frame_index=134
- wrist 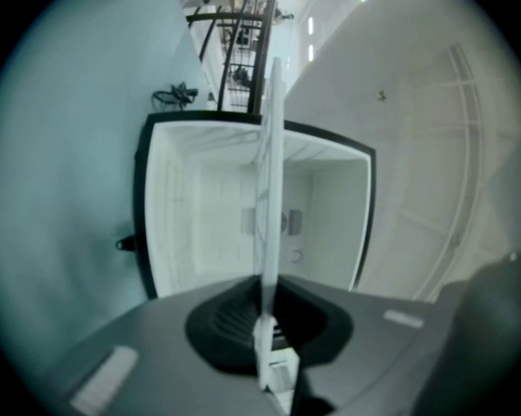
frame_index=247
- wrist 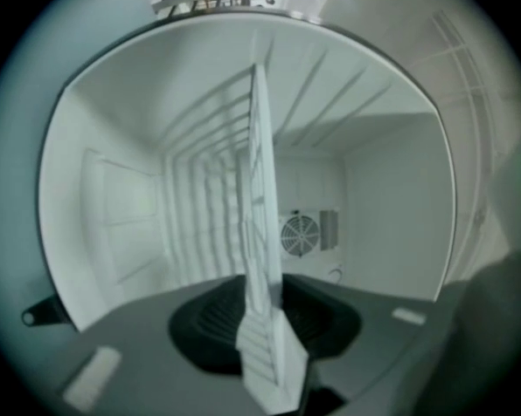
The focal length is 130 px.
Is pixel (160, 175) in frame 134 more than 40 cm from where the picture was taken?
no
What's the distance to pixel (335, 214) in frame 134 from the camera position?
31.5 cm
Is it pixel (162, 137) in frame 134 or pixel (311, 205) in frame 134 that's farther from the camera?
pixel (311, 205) in frame 134
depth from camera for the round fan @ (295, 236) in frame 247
24.7 cm
